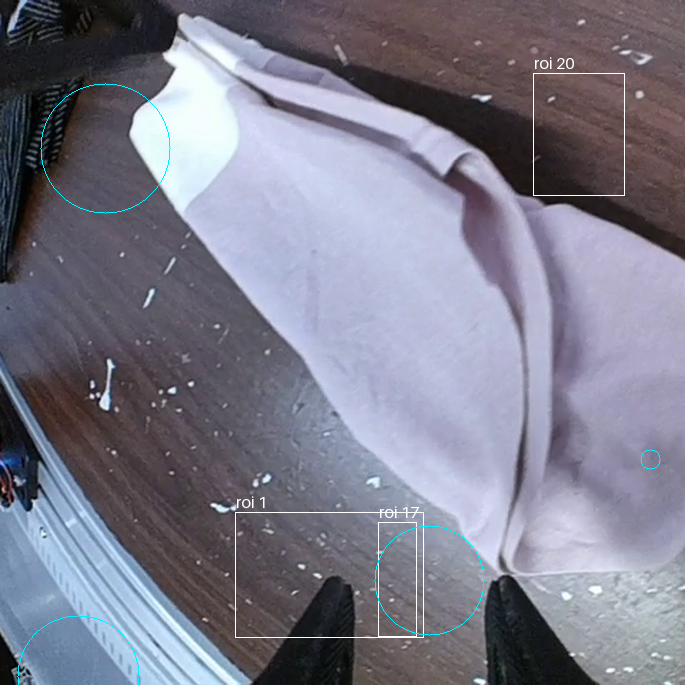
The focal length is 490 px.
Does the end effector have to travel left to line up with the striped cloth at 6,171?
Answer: Yes.
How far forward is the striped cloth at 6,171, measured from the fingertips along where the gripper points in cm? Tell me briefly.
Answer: Approx. 22.6 centimeters.
